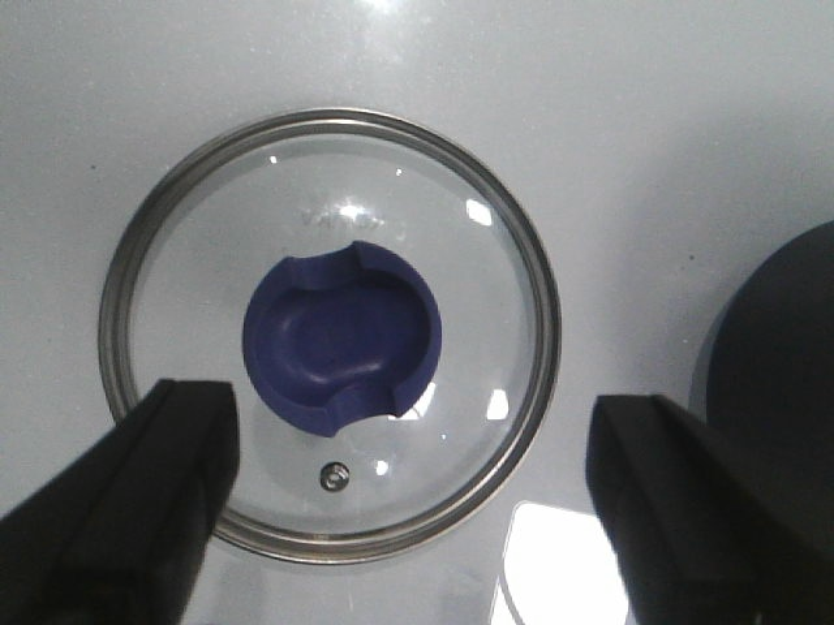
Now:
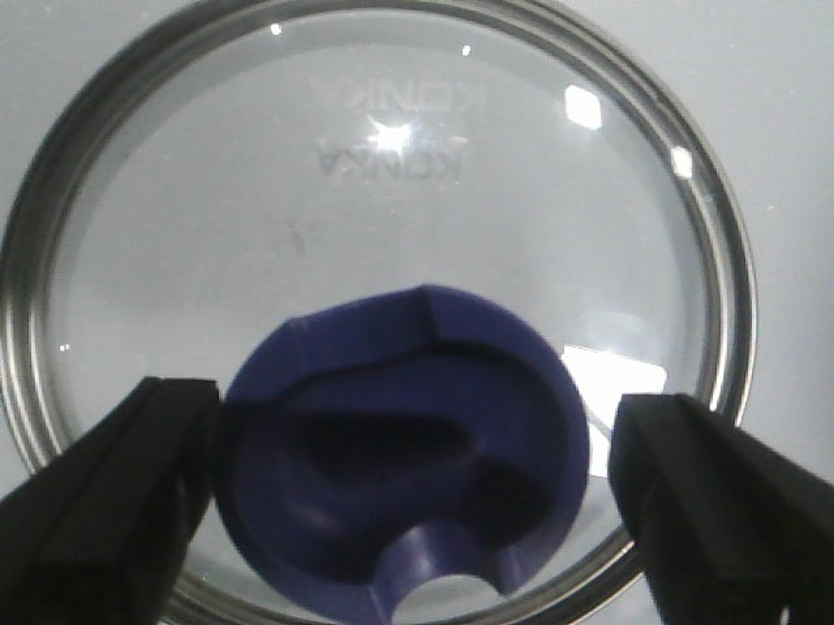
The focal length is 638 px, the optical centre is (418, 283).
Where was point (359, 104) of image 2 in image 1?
[327, 188]
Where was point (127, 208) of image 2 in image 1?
[179, 243]
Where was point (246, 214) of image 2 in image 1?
[254, 249]
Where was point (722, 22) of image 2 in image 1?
[539, 152]
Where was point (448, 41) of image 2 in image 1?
[382, 155]
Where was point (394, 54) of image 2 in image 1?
[349, 160]
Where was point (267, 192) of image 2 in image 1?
[268, 236]
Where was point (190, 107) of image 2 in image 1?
[227, 185]
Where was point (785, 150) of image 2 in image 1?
[584, 225]
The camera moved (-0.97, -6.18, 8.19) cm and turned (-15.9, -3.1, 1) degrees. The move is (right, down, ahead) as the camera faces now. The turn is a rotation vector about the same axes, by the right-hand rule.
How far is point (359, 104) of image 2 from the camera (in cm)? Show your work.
Match in image 1: (327, 188)
Lens distortion: small
With the camera's turn undone = (327, 188) rotated by (15.9, 3.1, -1) degrees = (353, -3)
Parallax in y = -3 - 104 = -107 px
Pixels from centre = -3 - 283 = -286 px
Depth = (focal length · move down - pixels from centre · move ahead) / parallax = (638 · (-6.18) - (-286) · 8.19) / (-107) = (-3942.84 - (-2342.34)) / (-107) = -1600.5 / (-107) = 15.0 cm
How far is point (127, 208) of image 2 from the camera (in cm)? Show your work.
Match in image 1: (179, 243)
Lens distortion: small
With the camera's turn undone = (179, 243) rotated by (15.9, 3.1, -1) degrees = (203, 64)
Parallax in y = 64 - 208 = -144 px
Pixels from centre = 64 - 283 = -219 px
Depth = (focal length · move down - pixels from centre · move ahead) / parallax = (638 · (-6.18) - (-219) · 8.19) / (-144) = (-3942.84 - (-1793.61)) / (-144) = -2149.23 / (-144) = 14.9 cm
